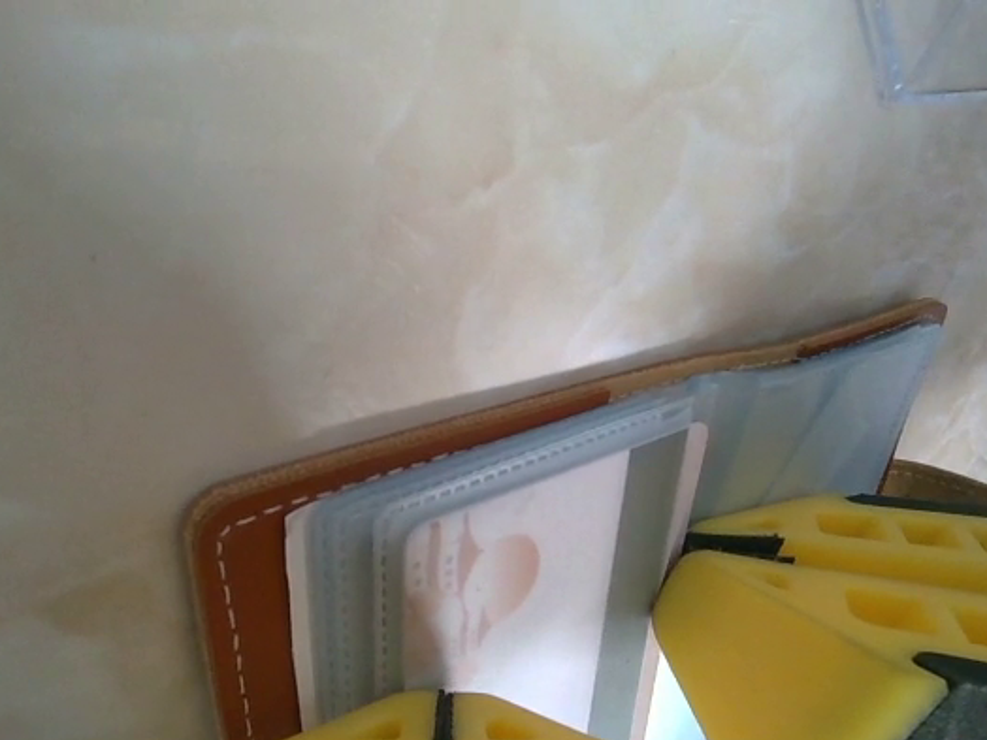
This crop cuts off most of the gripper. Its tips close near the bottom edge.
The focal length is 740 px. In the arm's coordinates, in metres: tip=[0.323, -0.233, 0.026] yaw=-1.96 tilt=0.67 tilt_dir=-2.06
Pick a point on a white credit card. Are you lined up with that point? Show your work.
White credit card: at (543, 584)
Going straight down, the gripper lands at: (420, 703)
Error right in the picture ≈ 0.021 m
Error up in the picture ≈ 0.010 m
Picture right, in the arm's axes = (cos(yaw), sin(yaw)) = (cos(-1.96), sin(-1.96)) = (-0.379, -0.925)
Picture up, in the arm's axes = (-sin(yaw), cos(yaw)) = (0.925, -0.379)
Move = error right × picture right + error up × picture up = 0.021 × (-0.379, -0.925) + 0.010 × (0.925, -0.379) = (0.001, -0.023) m
Target = tip + move = (0.323, -0.233) + (0.001, -0.023) = (0.324, -0.256) m
Length of the move = √(0.001² + (-0.023)²) = 0.023 m
Lined up (within 0.02 m)? 0.023 ≥ 0.02, so no
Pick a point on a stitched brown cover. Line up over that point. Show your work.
Stitched brown cover: at (234, 603)
Going straight down, the gripper lands at: (420, 703)
Error right in the picture ≈ -0.021 m
Error up in the picture ≈ 0.025 m
Picture right, in the arm's axes = (cos(yaw), sin(yaw)) = (cos(-1.96), sin(-1.96)) = (-0.379, -0.925)
Picture up, in the arm's axes = (-sin(yaw), cos(yaw)) = (0.925, -0.379)
Move = error right × picture right + error up × picture up = -0.021 × (-0.379, -0.925) + 0.025 × (0.925, -0.379) = (0.031, 0.010) m
Target = tip + move = (0.323, -0.233) + (0.031, 0.010) = (0.354, -0.223) m
Length of the move = √(0.031² + 0.010²) = 0.033 m
Lined up before the move (within 0.02 m)? 0.033 ≥ 0.02, so no
